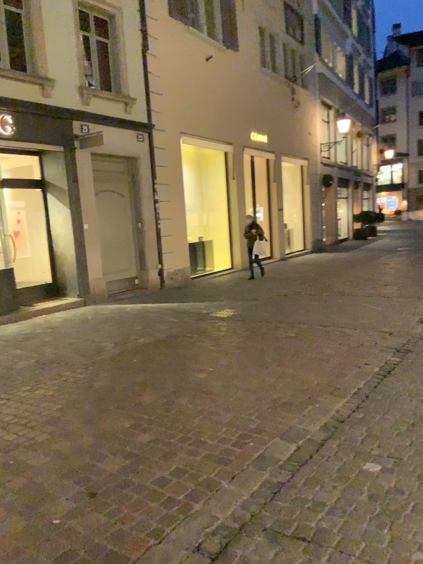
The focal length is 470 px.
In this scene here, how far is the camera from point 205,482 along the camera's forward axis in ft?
8.11

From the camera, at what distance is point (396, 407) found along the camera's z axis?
10.9 ft

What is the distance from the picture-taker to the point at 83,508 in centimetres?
229

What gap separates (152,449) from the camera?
2859 millimetres

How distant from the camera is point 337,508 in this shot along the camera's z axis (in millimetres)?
2170

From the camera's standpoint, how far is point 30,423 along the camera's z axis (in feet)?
11.1

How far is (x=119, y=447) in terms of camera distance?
291cm

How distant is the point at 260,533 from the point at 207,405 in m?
1.50

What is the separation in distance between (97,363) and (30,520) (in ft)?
8.39

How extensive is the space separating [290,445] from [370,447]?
1.51ft

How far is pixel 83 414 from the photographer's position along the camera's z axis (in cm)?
347

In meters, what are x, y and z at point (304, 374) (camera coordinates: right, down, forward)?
(0.83, 0.87, 4.12)

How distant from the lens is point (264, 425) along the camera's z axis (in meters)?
3.13

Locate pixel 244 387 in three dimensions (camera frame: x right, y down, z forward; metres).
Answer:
(0.28, 0.93, 3.86)

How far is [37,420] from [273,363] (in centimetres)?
216

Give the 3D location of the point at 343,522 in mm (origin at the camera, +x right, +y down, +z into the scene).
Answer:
(591, 1093, 2070)
